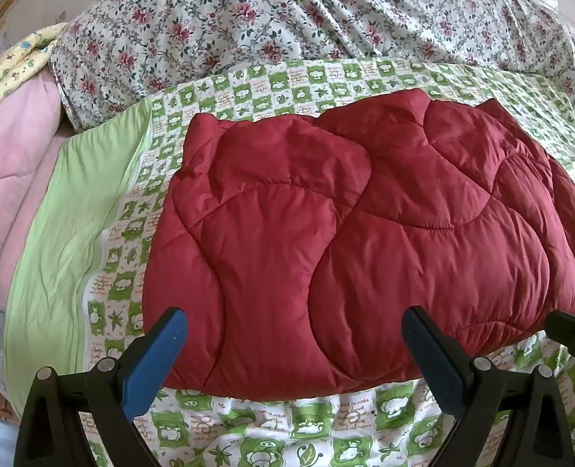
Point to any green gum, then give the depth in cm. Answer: not in view
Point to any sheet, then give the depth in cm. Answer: (290, 435), 18.6 cm
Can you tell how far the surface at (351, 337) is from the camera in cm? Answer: 15.3 cm
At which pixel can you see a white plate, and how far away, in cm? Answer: not in this picture
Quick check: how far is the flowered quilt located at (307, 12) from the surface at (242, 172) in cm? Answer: 44.0 cm
